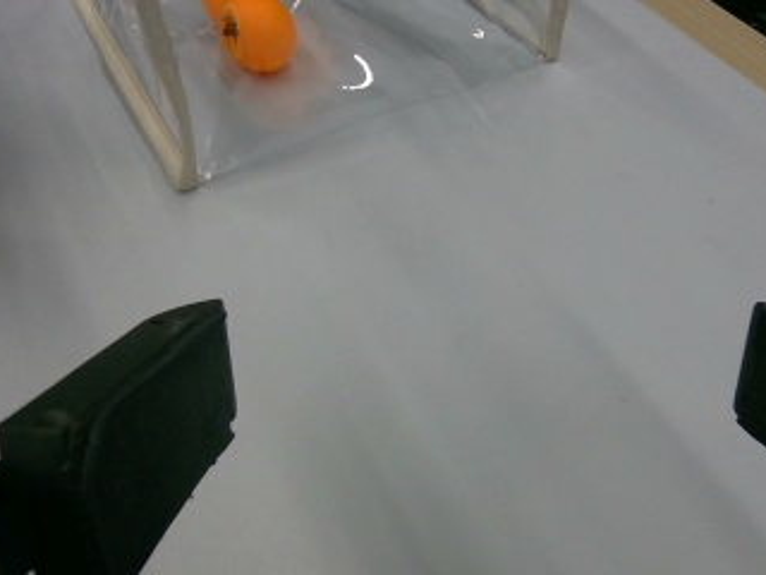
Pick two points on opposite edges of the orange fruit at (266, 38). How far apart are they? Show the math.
Physical size ≈ 4.0 cm
Edges: (223, 38), (295, 38)
Size in pixels = 295 - 223 = 72 px
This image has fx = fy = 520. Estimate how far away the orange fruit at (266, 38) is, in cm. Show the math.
Depth = focal length × physical size / size in pixels = 520 × 4.0 / 72 = 28.9 cm
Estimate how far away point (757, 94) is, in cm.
33.4
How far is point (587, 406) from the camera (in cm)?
21.0
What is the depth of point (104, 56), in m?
0.288
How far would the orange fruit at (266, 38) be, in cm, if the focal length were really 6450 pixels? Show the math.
Depth = focal length × physical size / size in pixels = 6450 × 4.0 / 72 = 358.3 cm
